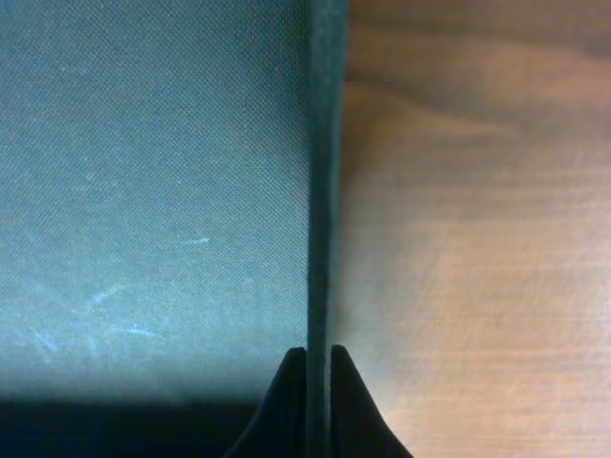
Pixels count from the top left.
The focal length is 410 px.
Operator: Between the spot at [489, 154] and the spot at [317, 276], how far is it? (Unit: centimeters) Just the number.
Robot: 6
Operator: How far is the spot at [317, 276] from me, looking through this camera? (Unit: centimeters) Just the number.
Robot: 14
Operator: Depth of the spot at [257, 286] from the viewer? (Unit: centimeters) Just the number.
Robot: 14
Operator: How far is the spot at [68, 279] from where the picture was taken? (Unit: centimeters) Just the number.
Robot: 14
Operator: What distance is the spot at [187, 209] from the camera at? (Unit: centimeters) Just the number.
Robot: 13
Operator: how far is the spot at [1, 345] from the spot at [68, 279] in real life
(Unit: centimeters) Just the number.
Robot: 4
